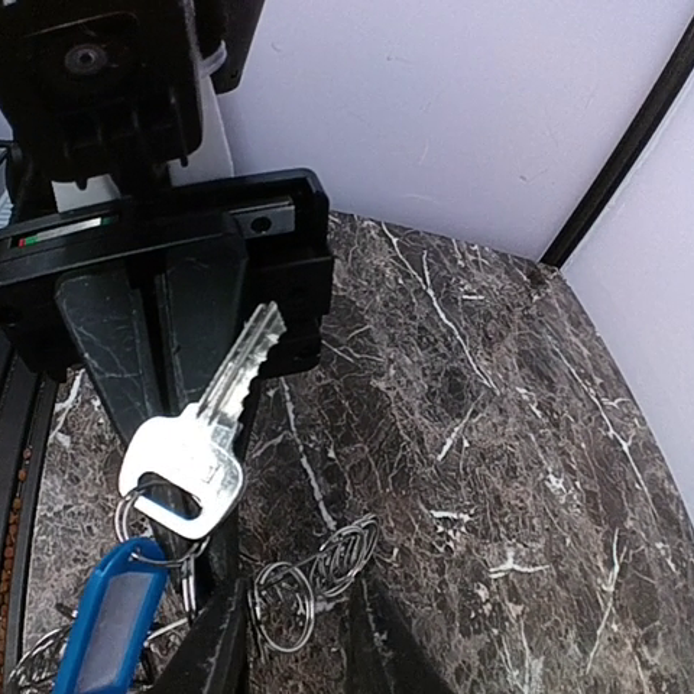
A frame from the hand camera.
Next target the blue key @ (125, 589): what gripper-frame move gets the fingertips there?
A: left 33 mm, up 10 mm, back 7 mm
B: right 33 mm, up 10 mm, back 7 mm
A
